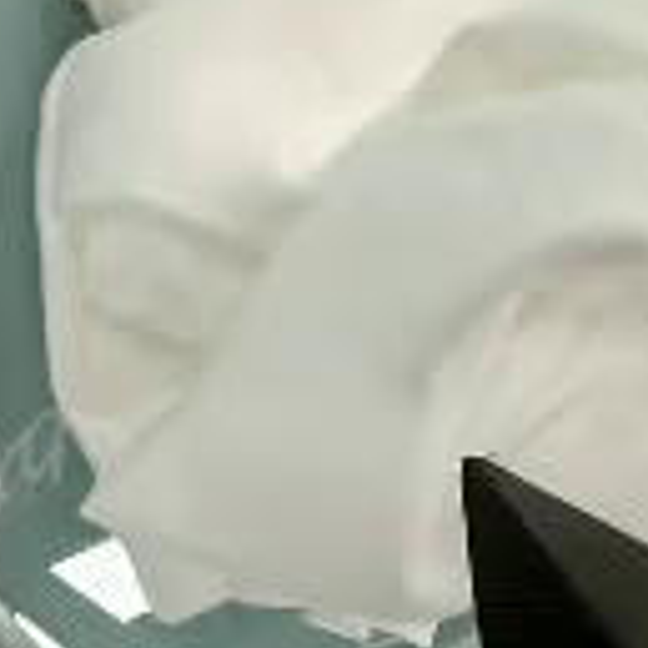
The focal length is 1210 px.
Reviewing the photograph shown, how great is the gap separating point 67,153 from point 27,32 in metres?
0.028

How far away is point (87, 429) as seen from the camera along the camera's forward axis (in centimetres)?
28.4

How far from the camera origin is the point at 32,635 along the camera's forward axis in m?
0.288

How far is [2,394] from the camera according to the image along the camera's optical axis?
271 millimetres

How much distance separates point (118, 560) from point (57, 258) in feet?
0.266

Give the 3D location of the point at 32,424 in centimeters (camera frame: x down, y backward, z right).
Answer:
(2.4, -27.8, -6.8)

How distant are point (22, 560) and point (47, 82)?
0.112m

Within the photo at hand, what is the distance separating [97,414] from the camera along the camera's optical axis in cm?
28.6

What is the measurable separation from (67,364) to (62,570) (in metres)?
0.052

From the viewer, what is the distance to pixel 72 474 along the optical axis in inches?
11.35

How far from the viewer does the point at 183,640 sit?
32.1cm

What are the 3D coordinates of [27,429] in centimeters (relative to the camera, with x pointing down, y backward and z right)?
(2.5, -27.7, -6.9)

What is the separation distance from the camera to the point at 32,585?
286 millimetres

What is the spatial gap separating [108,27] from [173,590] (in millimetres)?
133

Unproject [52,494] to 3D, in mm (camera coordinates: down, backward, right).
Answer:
(41, -285, -65)

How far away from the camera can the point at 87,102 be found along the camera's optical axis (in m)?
0.254

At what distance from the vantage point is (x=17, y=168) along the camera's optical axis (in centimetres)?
26.4
